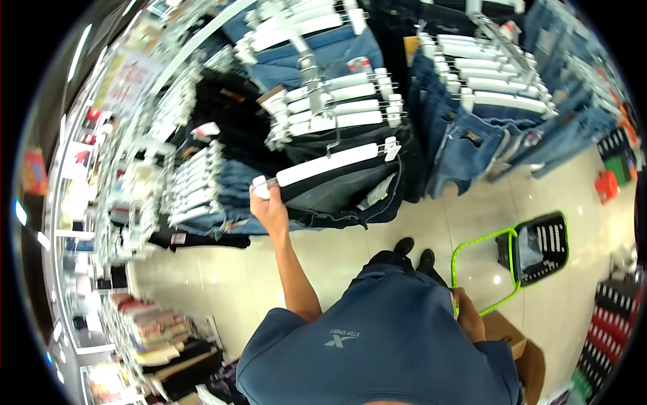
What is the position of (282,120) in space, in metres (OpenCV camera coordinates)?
(-0.123, -0.230, 0.443)

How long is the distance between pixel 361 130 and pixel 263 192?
0.244m

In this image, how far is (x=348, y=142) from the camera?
0.478m

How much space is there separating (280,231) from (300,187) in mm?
98

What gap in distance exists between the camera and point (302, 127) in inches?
16.79

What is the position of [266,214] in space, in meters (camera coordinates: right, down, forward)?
(-0.132, -0.005, 0.390)

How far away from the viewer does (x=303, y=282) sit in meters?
0.441

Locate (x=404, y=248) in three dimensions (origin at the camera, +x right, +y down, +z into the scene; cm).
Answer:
(49.3, 21.3, 137.6)

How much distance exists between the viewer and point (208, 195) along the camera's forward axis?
0.532 meters

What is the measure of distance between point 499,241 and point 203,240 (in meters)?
2.016

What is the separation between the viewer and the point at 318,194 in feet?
1.559

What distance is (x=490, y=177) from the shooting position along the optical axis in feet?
4.253

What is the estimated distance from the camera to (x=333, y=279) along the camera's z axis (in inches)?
64.74

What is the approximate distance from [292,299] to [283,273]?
60mm

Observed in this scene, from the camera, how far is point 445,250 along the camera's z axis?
1.403m

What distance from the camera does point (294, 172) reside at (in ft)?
1.204

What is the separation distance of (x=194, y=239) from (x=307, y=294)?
88.7 centimetres
